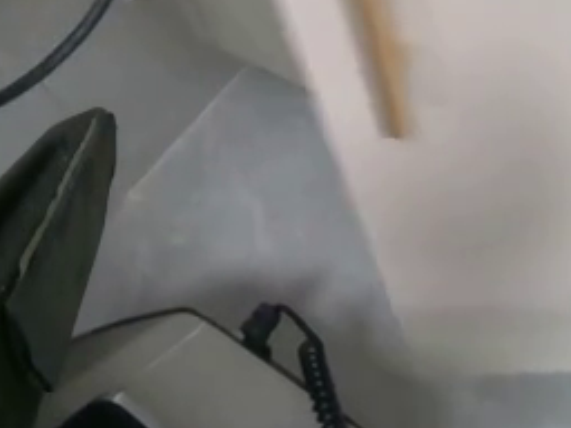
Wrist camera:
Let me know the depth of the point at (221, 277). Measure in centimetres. around 94.1cm
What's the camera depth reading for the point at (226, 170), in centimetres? around 100.9cm
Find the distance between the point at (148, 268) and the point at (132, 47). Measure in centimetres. around 28.5cm
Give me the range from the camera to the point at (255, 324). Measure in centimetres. around 81.6cm
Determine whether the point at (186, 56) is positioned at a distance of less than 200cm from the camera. yes
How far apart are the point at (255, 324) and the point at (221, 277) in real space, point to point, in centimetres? around 13.9cm
